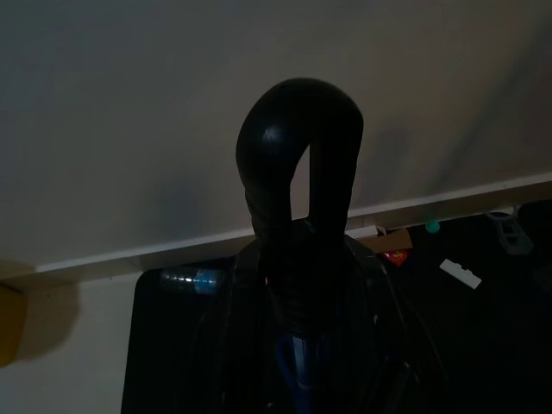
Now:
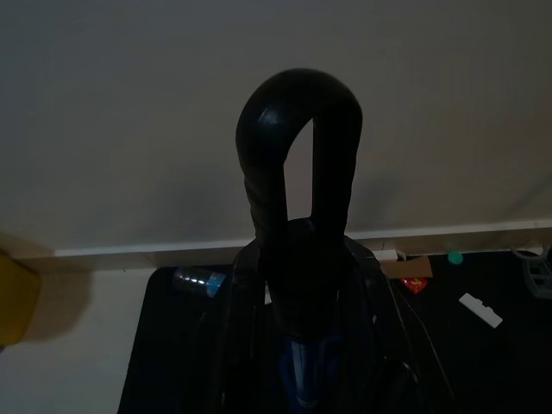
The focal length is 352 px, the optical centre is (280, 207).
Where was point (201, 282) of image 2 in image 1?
[188, 280]
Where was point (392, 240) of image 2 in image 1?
[370, 216]
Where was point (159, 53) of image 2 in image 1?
[113, 57]
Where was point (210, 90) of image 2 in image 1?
[171, 88]
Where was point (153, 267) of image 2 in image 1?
[140, 271]
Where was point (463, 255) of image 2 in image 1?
[440, 223]
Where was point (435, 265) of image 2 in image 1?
[413, 235]
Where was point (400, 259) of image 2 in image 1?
[380, 234]
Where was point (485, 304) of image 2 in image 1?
[464, 268]
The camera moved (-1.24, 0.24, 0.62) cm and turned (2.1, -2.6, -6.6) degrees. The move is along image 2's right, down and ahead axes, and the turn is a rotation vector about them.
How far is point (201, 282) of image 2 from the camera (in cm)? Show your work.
Same point in image 1: (188, 280)
Lens distortion: small
With the camera's turn undone = (188, 280) rotated by (-2.1, 2.6, 6.6) degrees = (196, 282)
Parallax in x = 196 − 201 = -5 px, too small to triangulate
Depth by eye ≈ 74.5 cm
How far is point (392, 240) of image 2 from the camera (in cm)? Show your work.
Same point in image 1: (370, 216)
Lens distortion: small
With the camera's turn undone = (370, 216) rotated by (-2.1, 2.6, 6.6) degrees = (385, 240)
Parallax in x = 385 − 392 = -7 px, too small to triangulate
Depth by eye ≈ 71.5 cm
